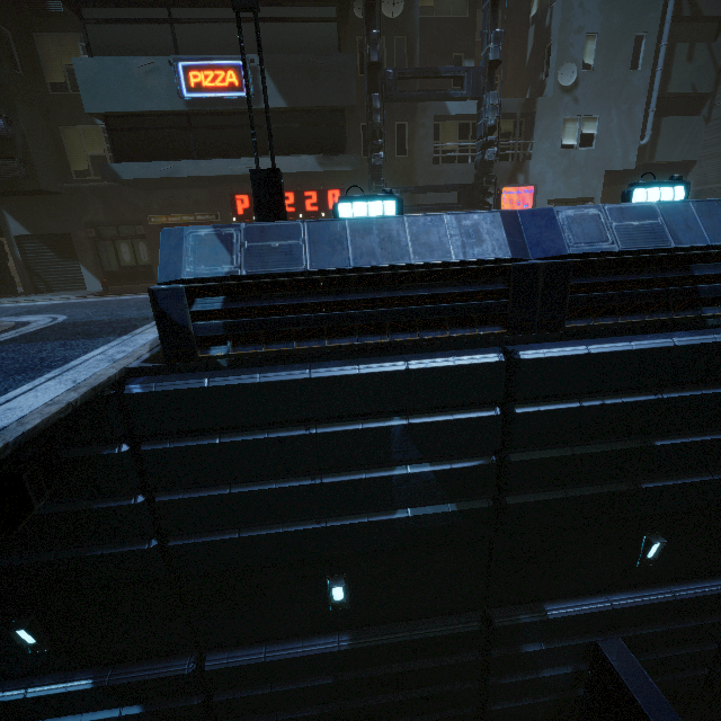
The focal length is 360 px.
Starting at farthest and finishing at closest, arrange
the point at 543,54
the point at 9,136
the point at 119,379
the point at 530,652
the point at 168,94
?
1. the point at 543,54
2. the point at 9,136
3. the point at 168,94
4. the point at 530,652
5. the point at 119,379

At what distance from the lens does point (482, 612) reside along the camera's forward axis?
8086 millimetres

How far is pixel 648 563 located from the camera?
25.7 feet

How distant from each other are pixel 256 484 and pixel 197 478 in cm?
92

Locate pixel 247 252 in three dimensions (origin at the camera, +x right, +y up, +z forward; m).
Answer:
(-1.72, 1.64, 5.48)

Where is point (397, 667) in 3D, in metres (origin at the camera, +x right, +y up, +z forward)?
(0.79, -6.65, 7.81)

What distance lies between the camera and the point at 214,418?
548 centimetres

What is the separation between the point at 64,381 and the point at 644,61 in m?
23.9

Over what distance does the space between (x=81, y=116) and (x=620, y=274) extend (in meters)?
19.4

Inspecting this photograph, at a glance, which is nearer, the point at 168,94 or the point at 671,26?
the point at 168,94

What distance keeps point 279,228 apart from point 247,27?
1118 centimetres

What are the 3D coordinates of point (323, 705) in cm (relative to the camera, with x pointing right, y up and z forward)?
(-81, -766, 800)

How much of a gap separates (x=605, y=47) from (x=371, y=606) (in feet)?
74.3

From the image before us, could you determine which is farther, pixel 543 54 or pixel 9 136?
pixel 543 54

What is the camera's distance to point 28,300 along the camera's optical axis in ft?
46.7

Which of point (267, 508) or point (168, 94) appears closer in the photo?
point (267, 508)

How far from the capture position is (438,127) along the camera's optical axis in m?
16.7

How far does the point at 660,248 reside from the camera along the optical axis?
19.4ft

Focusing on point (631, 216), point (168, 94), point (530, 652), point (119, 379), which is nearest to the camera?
point (119, 379)

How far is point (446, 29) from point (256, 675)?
925 inches

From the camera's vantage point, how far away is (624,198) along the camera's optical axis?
23.7 ft

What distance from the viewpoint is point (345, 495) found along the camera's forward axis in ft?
20.3

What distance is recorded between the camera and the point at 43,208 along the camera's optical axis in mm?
15195
